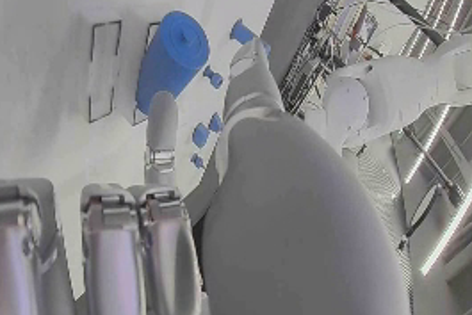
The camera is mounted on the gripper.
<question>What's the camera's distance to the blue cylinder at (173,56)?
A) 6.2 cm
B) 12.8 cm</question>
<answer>B)</answer>
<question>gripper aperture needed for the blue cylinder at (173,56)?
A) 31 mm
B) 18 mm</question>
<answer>A)</answer>
